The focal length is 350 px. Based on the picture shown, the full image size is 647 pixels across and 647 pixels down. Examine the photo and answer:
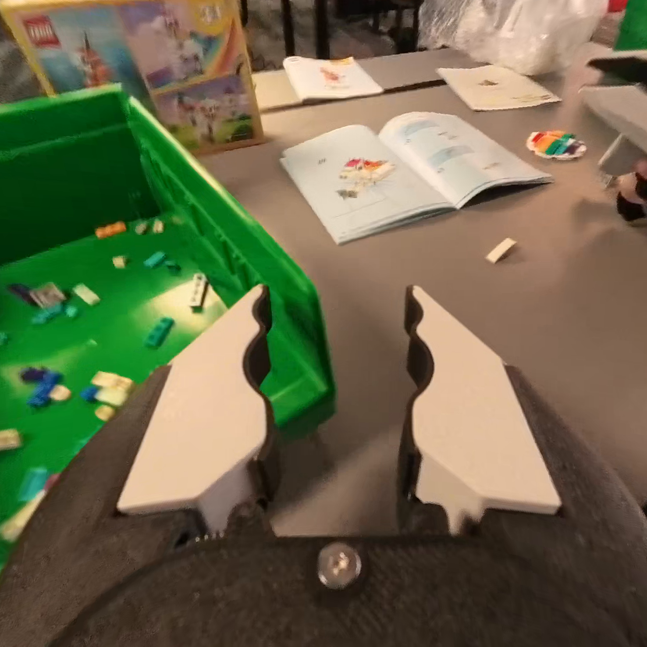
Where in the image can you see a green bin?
(240, 250)

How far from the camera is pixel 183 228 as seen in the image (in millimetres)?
300

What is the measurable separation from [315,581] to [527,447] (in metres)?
0.048

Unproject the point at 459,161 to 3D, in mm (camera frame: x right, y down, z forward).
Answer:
(143, -168, 359)

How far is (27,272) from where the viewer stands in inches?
11.89

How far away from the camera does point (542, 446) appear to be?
0.227 ft

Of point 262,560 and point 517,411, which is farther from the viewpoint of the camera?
point 517,411

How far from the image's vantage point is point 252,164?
0.410 metres

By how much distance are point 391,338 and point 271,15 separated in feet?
17.990

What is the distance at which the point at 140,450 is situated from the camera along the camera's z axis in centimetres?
7.2

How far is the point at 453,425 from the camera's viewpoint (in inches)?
2.93

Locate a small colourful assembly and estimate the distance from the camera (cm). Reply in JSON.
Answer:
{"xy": [555, 142], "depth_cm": 38.8}

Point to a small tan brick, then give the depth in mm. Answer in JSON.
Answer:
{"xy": [501, 250], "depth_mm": 284}

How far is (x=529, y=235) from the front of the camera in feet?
1.004

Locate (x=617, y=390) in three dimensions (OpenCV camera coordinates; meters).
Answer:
(0.183, 0.041, 0.207)

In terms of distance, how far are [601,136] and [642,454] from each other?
0.418m

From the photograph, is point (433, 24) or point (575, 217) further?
point (433, 24)

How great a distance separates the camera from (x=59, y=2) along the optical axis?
0.307 meters

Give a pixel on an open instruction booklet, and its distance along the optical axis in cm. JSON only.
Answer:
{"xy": [413, 168], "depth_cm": 38.1}

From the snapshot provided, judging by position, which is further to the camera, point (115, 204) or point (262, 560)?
point (115, 204)

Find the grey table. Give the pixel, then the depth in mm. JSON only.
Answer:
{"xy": [559, 359], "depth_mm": 224}

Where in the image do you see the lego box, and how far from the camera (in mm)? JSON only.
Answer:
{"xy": [135, 58], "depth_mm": 346}

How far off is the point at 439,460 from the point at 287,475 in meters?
0.141
